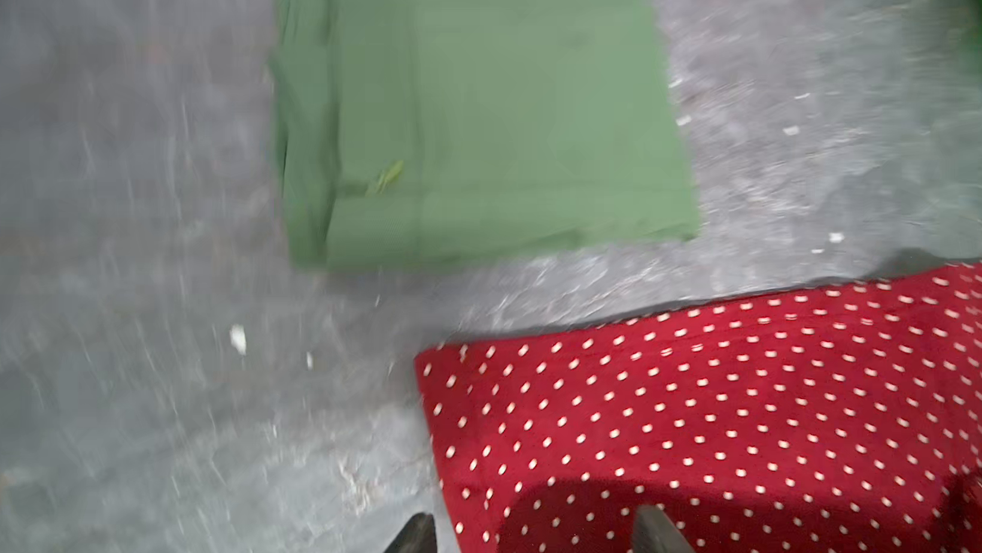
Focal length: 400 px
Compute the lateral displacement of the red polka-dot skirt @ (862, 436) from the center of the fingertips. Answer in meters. Right by 0.168 m
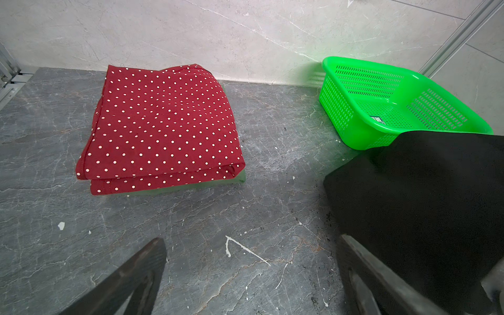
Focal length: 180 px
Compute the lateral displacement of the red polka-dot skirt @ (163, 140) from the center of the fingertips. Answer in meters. Left by 0.118 m
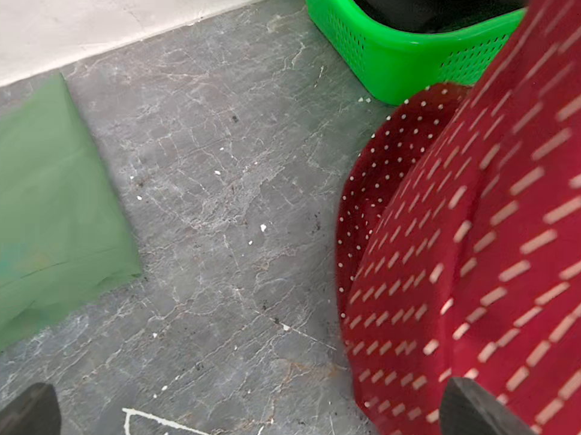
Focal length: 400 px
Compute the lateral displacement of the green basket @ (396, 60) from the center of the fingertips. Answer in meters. Right by 0.123 m
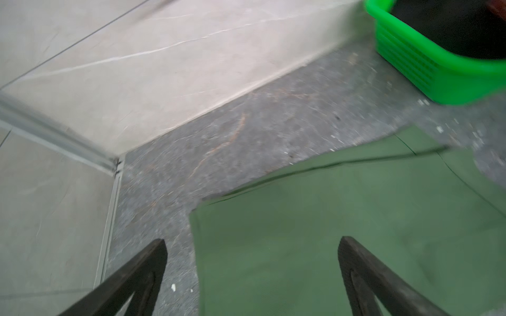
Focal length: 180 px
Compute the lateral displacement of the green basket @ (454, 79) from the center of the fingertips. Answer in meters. Right by 0.263 m
